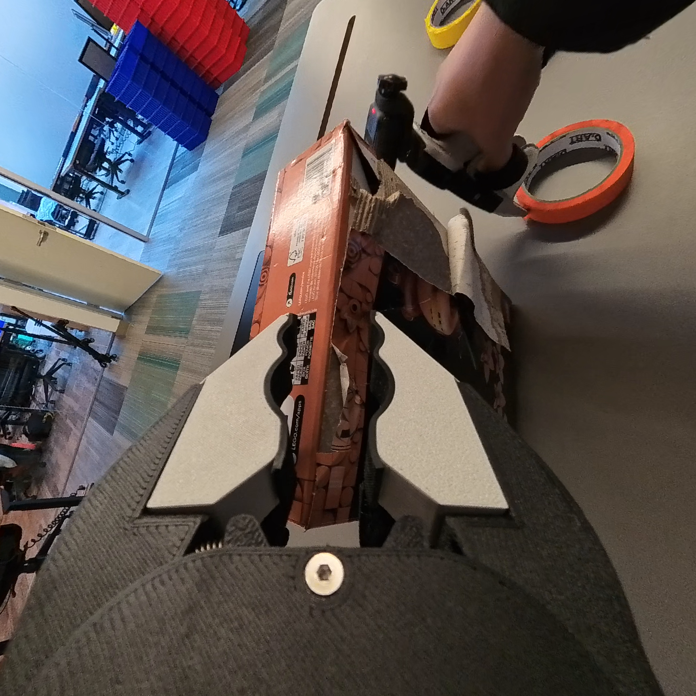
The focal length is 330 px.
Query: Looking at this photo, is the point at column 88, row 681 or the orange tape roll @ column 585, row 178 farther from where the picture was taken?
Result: orange tape roll @ column 585, row 178
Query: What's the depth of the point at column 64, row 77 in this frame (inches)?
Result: 120.9
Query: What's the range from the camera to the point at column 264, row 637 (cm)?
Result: 4.4
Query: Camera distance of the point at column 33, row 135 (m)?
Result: 2.945
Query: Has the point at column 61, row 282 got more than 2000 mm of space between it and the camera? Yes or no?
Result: Yes.
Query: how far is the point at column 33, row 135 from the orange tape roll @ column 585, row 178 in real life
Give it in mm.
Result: 4544
